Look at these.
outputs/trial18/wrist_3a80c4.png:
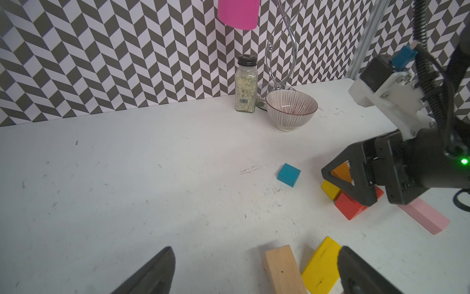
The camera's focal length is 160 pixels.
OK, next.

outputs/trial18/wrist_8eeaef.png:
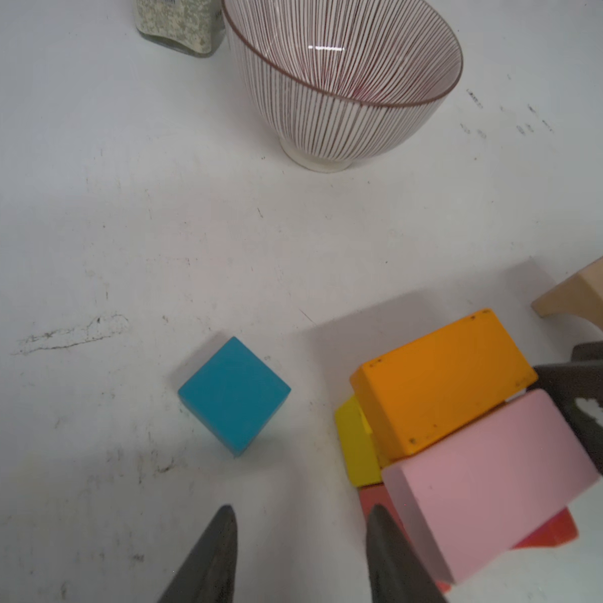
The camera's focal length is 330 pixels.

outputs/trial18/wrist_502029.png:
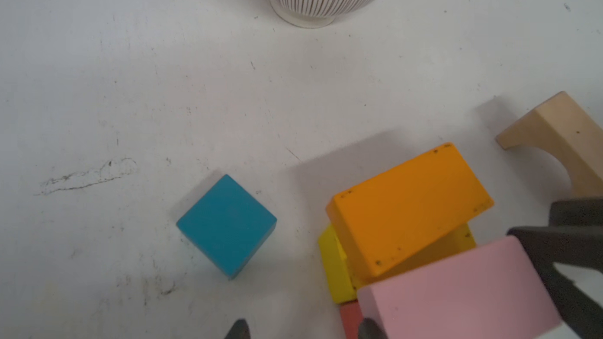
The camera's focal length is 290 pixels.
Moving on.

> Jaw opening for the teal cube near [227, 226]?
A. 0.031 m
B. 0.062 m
A. 0.031 m
